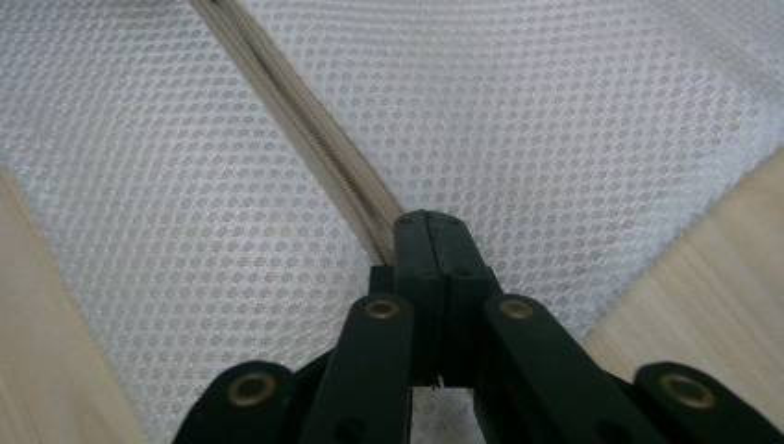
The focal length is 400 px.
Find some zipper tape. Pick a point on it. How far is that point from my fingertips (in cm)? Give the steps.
Where the fingertips would meet: at (423, 245), depth ≈ 11.2 cm
Zipper tape: at (317, 121), depth ≈ 12.3 cm
Ahead = object depth − fingertip depth = 12.3 − 11.2 = 1.1 cm
Right of the fingertips ≈ -3.1 cm
Down from the fingertips ≈ -3.7 cm
Straight-line distance = √(ahead² + right² + down²) = √(1.1² + (-3.1)² + (-3.7)²) = 5.0 cm
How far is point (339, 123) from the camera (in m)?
0.122
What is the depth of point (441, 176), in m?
0.119
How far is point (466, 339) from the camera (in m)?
0.071
